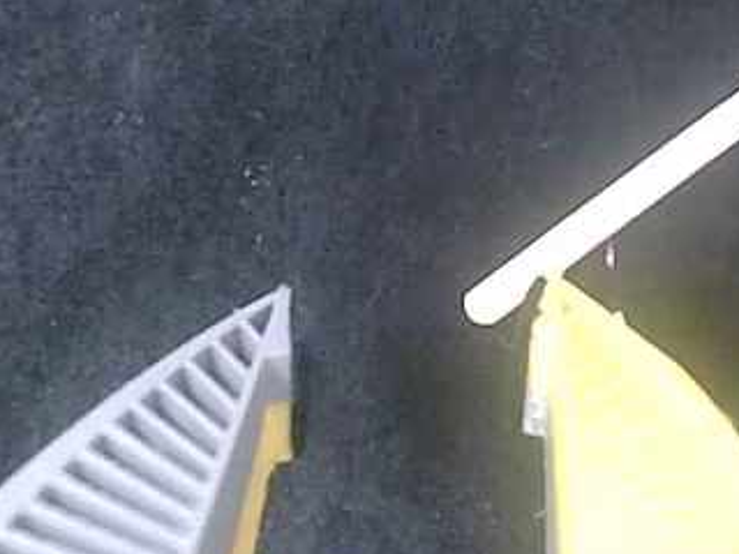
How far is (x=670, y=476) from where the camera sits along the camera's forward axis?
0.10m

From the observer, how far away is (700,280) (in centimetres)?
14.9

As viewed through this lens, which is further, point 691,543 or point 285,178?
point 285,178

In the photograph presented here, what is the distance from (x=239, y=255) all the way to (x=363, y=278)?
18mm

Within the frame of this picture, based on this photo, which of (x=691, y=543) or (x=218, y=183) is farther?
(x=218, y=183)

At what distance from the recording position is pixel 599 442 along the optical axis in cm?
10.7

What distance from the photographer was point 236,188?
0.15 m

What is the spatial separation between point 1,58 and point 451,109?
2.48 inches

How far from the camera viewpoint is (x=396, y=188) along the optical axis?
0.15 m

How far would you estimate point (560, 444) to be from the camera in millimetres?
109

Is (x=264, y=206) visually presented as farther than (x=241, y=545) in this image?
Yes

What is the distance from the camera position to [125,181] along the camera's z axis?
0.482 feet

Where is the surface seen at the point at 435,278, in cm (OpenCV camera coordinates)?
(0.9, 0.0, 14.9)

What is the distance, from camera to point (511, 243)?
14.8 cm

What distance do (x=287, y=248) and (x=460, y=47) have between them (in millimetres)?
37

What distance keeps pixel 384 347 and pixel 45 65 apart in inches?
2.42

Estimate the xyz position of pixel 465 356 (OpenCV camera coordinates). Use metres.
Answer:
(0.014, 0.011, 0.150)

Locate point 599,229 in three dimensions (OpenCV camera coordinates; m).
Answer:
(0.033, -0.007, 0.148)

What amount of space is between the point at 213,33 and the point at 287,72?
0.038 feet

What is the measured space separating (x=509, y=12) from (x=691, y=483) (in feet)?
0.24

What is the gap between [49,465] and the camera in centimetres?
10.0
